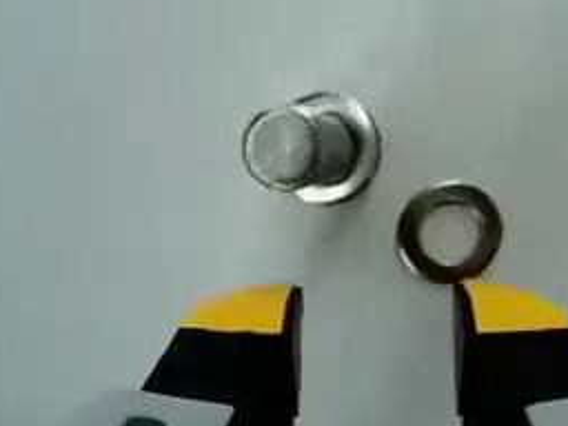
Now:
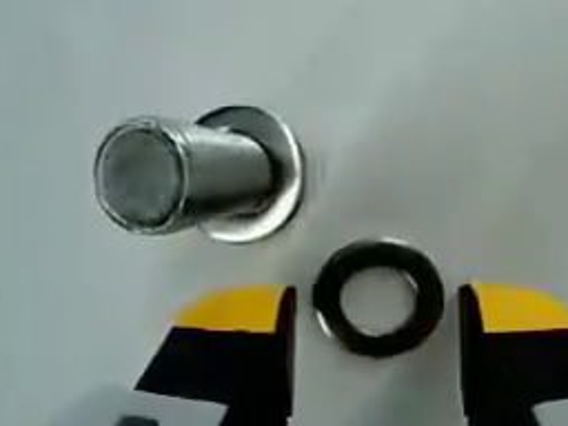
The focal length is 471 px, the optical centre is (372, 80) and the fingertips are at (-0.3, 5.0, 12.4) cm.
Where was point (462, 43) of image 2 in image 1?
[481, 16]
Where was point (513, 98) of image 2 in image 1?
[529, 55]
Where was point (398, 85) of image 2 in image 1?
[436, 58]
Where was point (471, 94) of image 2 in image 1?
[495, 56]
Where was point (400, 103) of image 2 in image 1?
[440, 72]
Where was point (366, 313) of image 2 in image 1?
[441, 245]
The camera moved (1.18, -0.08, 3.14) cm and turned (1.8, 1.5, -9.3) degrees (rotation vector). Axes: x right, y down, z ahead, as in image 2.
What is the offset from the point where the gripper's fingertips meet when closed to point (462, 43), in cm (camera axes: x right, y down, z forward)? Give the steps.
In image 1: (481, 16)
Lens distortion: too large to triangulate
Depth by eye ≈ 13.6 cm
Right of the camera = (x - centre x) × depth / focal length = (462 - 372) × 13.6 / 471 = 2.6 cm
Down from the camera = (y - centre y) × depth / focal length = (43 - 80) × 13.6 / 471 = -1.1 cm
Offset = (right, down, depth) - fingertips = (2.6, -1.1, 13.6) - (-0.3, 5.0, 12.4) = (2.9, -6.1, 1.2) cm
Between the fingers? no
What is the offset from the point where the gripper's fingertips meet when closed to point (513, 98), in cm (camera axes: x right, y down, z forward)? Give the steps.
In image 1: (529, 55)
Lens distortion: small
With the camera's turn undone = (529, 55) rotated by (-1.8, -1.5, 9.3) degrees = (516, 94)
Parallax in y = 94 - 98 = -4 px, too small to triangulate
Depth by eye ≈ 13.3 cm
Right of the camera = (x - centre x) × depth / focal length = (513 - 372) × 13.3 / 471 = 4.0 cm
Down from the camera = (y - centre y) × depth / focal length = (98 - 80) × 13.3 / 471 = 0.5 cm
Offset = (right, down, depth) - fingertips = (4.0, 0.5, 13.3) - (-0.3, 5.0, 12.4) = (4.3, -4.5, 0.9) cm
Between the fingers? no
